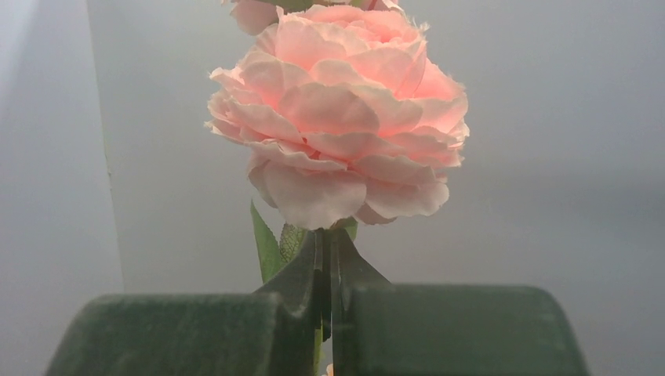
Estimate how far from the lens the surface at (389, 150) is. 9.4 cm
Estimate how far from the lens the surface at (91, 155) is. 60.6 cm
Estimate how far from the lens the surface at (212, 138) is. 53.8 cm
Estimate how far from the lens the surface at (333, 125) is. 9.3 cm
